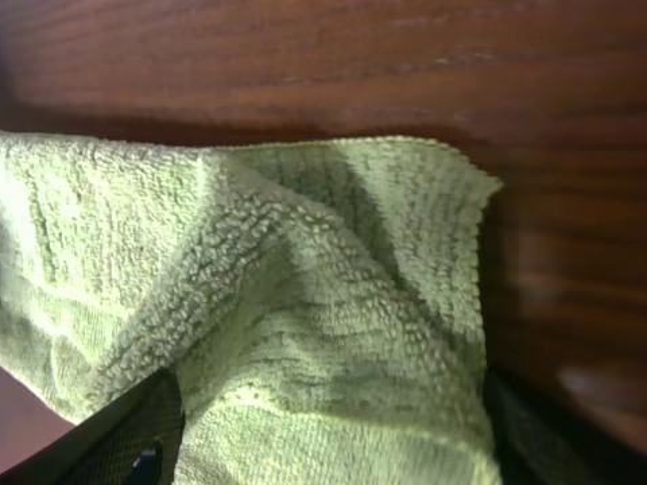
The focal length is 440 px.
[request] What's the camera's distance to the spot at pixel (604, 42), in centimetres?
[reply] I'd say 7.9 cm.
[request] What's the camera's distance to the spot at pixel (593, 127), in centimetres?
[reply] I'd say 8.1 cm.
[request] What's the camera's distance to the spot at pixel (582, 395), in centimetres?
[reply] I'd say 8.7 cm.
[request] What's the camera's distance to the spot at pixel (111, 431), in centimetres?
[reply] I'd say 6.9 cm.
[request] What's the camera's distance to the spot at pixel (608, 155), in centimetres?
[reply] I'd say 8.0 cm.
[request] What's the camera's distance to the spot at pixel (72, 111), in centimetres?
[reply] I'd say 18.0 cm.
